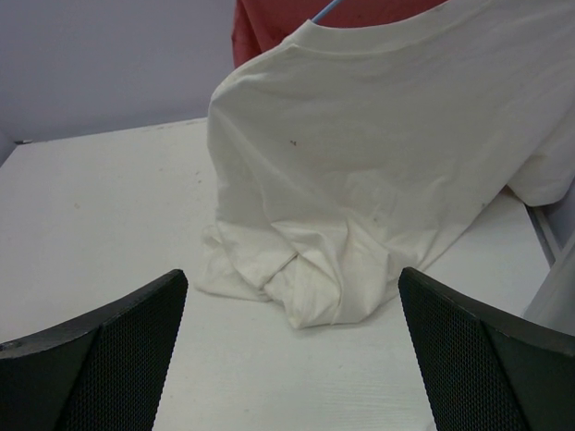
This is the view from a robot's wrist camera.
Operator: Seen from the camera, which is farther off, the spot at pixel (12, 161) or the t-shirt @ (381, 172)?
Robot: the spot at pixel (12, 161)
Operator: which one is more distant the spot at pixel (318, 67) or the spot at pixel (168, 189)
Robot: the spot at pixel (168, 189)
Operator: Determine the distance from the t-shirt @ (381, 172) to the spot at pixel (508, 310).
Robot: 0.228 metres
Operator: Depth estimate for the spot at pixel (143, 126), please.
Robot: 0.917 metres
Operator: Check if the spot at pixel (5, 100) is closer to camera than the spot at pixel (508, 310). (Y/N)
Robot: N
Operator: Please report the distance between the lens and the spot at pixel (240, 58).
Robot: 0.530 metres
